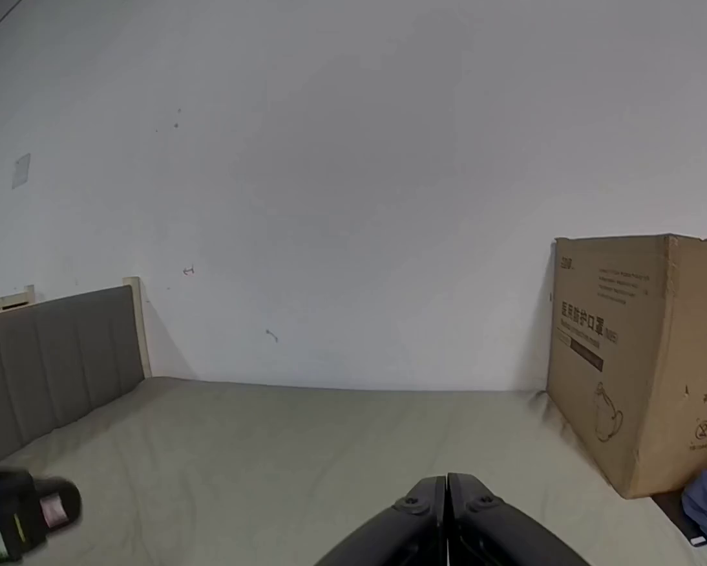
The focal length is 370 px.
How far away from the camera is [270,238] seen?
121.9cm

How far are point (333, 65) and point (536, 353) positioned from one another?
118.2 centimetres

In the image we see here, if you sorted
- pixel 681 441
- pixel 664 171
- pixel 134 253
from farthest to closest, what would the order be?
pixel 134 253 → pixel 664 171 → pixel 681 441

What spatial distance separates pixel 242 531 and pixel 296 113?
1.160 meters

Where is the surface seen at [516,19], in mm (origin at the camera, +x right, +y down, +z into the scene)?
(480, -931, 975)

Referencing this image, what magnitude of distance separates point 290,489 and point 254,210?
885 mm

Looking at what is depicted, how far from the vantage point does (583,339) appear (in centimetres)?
76.8

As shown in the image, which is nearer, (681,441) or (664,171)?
(681,441)

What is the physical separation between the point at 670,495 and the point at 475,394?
66.5 cm

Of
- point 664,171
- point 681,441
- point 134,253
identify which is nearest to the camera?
point 681,441

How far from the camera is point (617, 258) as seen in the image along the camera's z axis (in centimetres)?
60.1

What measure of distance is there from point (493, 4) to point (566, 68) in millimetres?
347

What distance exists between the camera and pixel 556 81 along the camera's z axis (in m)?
0.967

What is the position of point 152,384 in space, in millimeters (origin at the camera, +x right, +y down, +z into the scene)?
(-784, 352, 1263)

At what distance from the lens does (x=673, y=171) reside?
35.08 inches

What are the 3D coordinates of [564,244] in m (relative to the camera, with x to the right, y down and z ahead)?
(0.600, -0.125, 0.935)

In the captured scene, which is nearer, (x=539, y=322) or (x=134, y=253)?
(x=539, y=322)

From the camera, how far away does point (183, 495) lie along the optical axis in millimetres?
610

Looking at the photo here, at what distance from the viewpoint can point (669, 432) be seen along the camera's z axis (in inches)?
17.10

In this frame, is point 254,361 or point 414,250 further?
point 254,361

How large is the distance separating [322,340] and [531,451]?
0.740 m

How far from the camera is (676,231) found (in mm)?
908

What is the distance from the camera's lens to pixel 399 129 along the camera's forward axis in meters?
1.098
